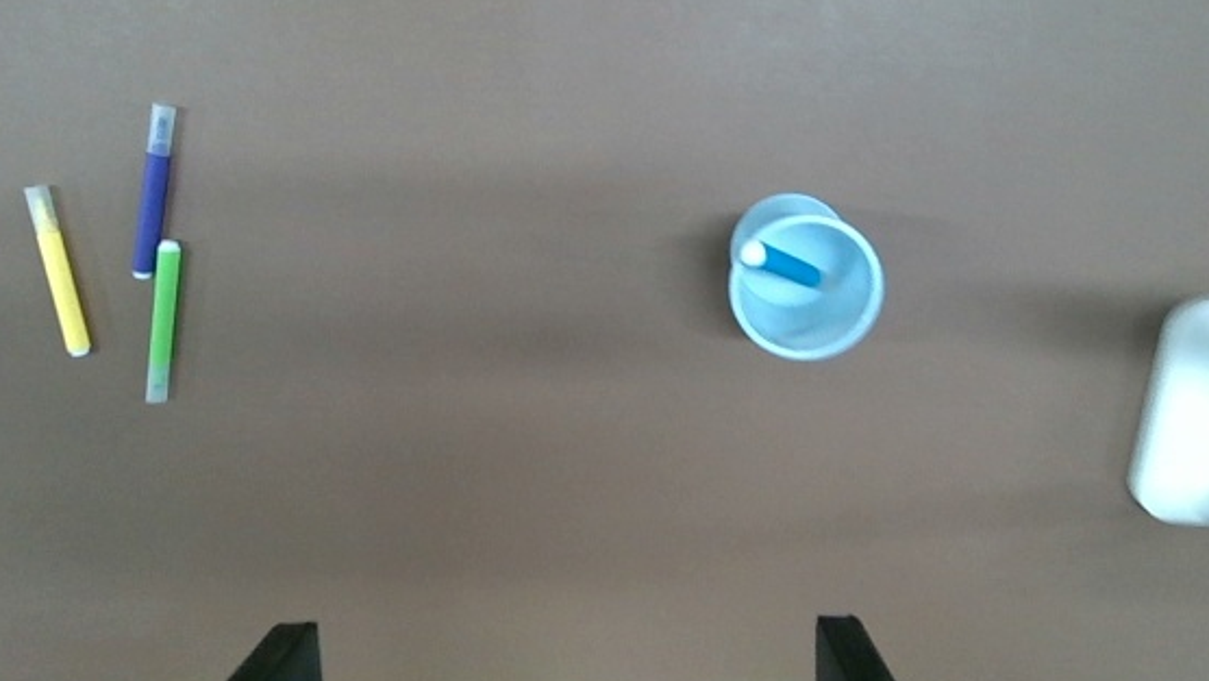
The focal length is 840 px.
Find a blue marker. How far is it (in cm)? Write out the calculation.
Position in the image: (164, 114)
Opposite edges: (142, 278), (165, 105)
Size in pixels = sqrt((165 - 142)^2 + (278 - 105)^2) = 175 px
Physical size: about 12.9 cm
Distance from the camera = focal length * physical size / size in pixels = 840 * 12.9 / 175 = 61.9 cm
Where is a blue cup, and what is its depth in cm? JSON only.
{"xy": [796, 320], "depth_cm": 57.0}
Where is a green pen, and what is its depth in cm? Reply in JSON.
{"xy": [168, 255], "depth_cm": 62.1}
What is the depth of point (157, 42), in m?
0.589
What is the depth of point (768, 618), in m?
0.680
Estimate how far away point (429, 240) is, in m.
0.614
